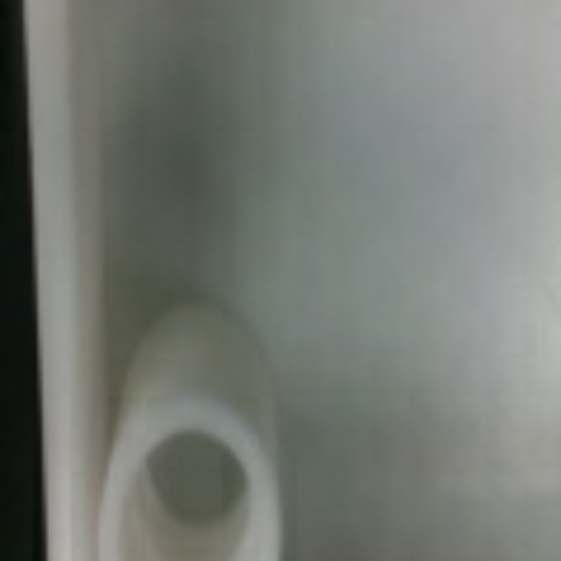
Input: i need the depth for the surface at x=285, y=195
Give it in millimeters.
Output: Roughly 152 mm.
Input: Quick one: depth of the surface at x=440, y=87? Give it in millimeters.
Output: Roughly 150 mm.
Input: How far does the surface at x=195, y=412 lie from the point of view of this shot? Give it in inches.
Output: Roughly 5.3 in.
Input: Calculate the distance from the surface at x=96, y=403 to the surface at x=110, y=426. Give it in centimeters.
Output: Roughly 0.7 cm.
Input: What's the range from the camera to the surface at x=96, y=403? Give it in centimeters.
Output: Roughly 15.1 cm.
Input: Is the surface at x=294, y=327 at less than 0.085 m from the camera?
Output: No.
